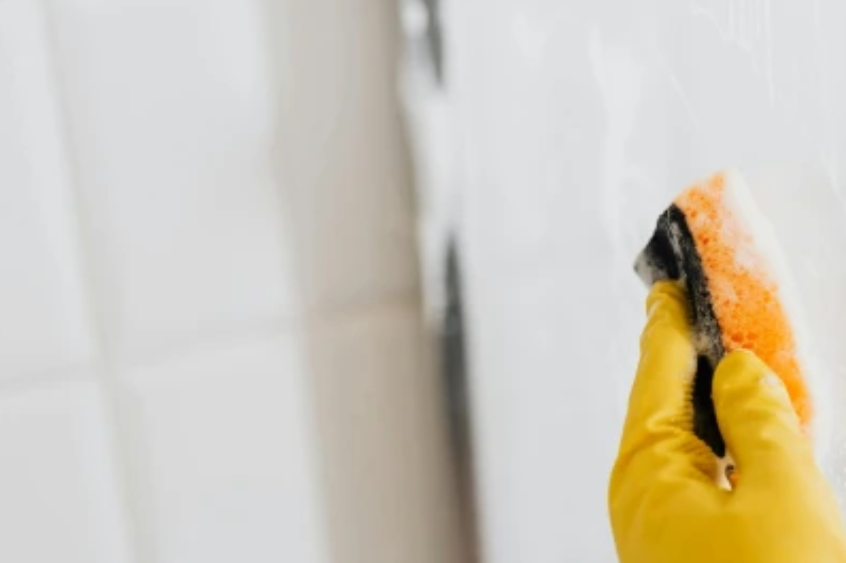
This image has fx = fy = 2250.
camera to the orange sponge distance pls

Roughly 77.6 centimeters.

